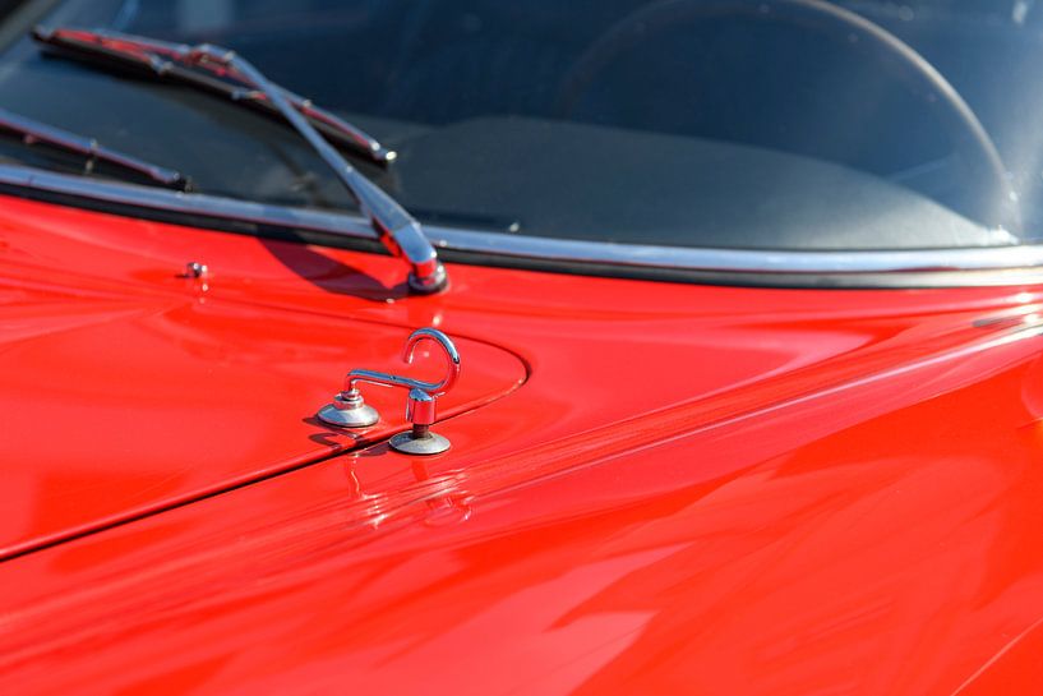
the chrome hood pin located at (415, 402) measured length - 0.08 m
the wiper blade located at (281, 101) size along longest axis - 0.35 m
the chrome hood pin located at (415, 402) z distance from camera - 1.21 m
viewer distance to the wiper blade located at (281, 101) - 1.63 m
